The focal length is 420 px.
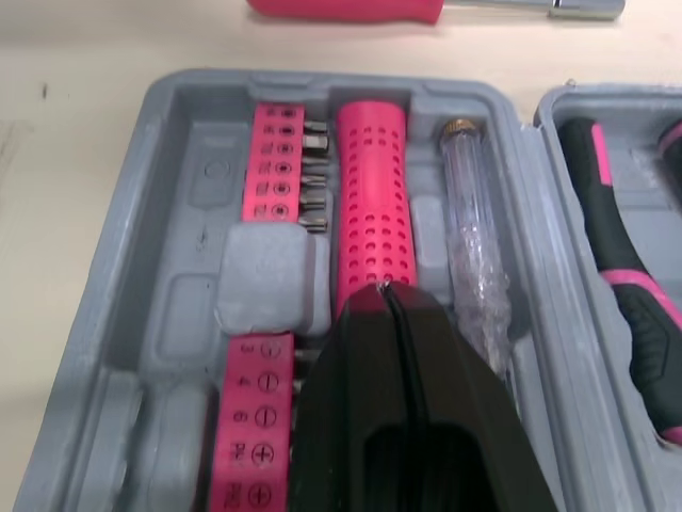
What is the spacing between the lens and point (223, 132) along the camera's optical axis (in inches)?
5.76

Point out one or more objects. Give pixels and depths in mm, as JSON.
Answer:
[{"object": "pink perforated handle", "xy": [372, 204], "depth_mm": 118}]

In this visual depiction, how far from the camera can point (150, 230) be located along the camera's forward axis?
0.118 m

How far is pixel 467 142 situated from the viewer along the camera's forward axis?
0.134 meters

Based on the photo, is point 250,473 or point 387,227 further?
point 387,227

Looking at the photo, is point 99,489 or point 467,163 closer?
point 99,489

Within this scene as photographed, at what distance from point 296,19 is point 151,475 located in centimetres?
18.5

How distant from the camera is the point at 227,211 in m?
0.133

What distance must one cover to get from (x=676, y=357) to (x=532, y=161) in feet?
0.212

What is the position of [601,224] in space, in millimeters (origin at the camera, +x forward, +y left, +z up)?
(120, -76, 11)

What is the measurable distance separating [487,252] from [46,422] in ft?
0.369

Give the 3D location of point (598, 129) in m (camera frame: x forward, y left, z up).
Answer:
(0.136, -0.086, 0.043)

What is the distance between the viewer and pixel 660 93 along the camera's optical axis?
141 mm

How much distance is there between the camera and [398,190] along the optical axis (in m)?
0.123

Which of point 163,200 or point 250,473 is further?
point 163,200

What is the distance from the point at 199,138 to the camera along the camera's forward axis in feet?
0.475

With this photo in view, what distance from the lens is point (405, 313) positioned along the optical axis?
0.261ft
